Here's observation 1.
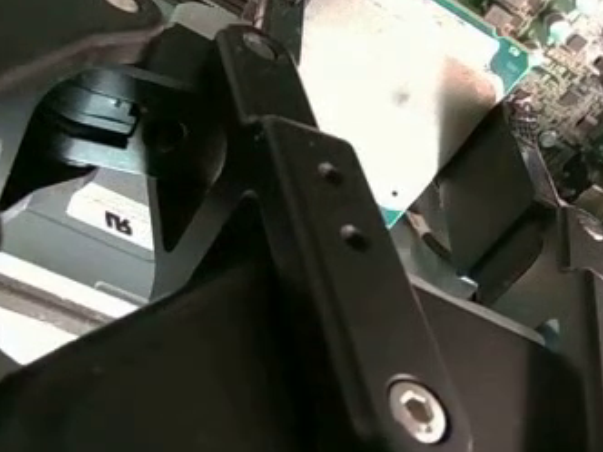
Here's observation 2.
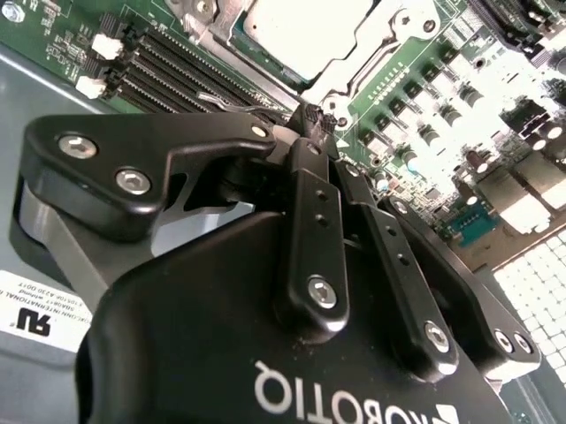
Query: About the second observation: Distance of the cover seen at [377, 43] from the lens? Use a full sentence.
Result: The cover seen at [377, 43] appears at a camera distance of 6.0 inches.
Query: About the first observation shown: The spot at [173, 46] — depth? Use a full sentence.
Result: Seen from the camera, the spot at [173, 46] lies at a depth of 4.7 inches.
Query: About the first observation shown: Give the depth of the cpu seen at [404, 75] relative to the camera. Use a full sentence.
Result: The camera sees the cpu seen at [404, 75] at a depth of 6.3 inches.
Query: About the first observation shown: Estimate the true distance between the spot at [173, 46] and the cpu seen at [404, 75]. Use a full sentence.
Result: The distance separating the spot at [173, 46] and the cpu seen at [404, 75] is roughly 2.4 inches.
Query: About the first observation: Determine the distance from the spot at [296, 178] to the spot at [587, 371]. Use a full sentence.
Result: The spot at [296, 178] and the spot at [587, 371] sit about 1.8 inches from each other.
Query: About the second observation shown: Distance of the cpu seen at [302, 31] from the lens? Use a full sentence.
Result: In camera coordinates, the cpu seen at [302, 31] has a depth of 5.7 inches.
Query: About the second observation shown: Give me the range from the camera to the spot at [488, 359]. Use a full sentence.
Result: Relative to the camera, the spot at [488, 359] sits at a depth of 3.5 inches.
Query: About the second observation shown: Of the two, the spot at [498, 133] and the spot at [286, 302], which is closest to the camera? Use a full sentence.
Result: Of the two, the spot at [498, 133] and the spot at [286, 302], the one nearest the camera is the spot at [286, 302].
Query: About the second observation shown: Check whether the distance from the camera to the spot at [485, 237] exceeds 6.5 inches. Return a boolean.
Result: true
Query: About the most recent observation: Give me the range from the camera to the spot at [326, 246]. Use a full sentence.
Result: From where the picture was taken, the spot at [326, 246] is about 3.3 inches away.
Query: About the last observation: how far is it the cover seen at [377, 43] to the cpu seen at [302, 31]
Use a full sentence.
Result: The cover seen at [377, 43] and the cpu seen at [302, 31] are 1.3 inches apart.
